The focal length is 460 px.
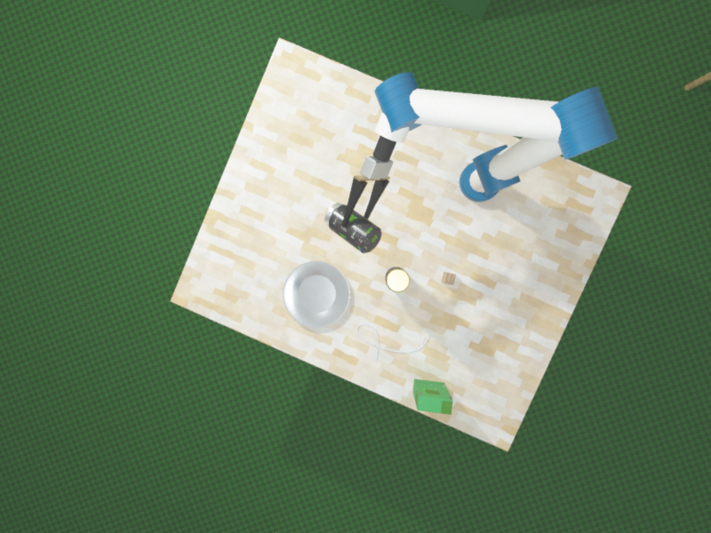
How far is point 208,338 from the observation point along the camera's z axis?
2206 millimetres

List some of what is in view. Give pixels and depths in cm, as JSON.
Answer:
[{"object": "plate", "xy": [315, 294], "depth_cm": 137.6}, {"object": "box", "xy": [432, 396], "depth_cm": 121.9}, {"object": "can", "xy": [397, 279], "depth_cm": 124.4}, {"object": "jar", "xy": [354, 229], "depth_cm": 107.4}]

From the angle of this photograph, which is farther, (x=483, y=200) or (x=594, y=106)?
(x=483, y=200)

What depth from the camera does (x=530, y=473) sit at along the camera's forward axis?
7.063 ft

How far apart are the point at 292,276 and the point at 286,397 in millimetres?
1034

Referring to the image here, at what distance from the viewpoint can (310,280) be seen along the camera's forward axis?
1.375m

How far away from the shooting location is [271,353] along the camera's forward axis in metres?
2.193

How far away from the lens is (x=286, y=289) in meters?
1.368

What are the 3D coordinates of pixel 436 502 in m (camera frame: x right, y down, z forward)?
(0.387, 1.124, 2.180)

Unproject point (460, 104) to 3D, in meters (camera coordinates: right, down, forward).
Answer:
(0.204, -0.315, 0.888)

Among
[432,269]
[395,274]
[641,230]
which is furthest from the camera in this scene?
[641,230]

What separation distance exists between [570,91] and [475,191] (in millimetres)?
1155

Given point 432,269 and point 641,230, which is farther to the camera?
point 641,230

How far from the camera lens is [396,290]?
1245 mm

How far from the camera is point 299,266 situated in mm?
1362

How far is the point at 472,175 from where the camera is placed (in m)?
1.282

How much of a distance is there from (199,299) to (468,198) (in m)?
0.864

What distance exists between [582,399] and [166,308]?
2.014 m
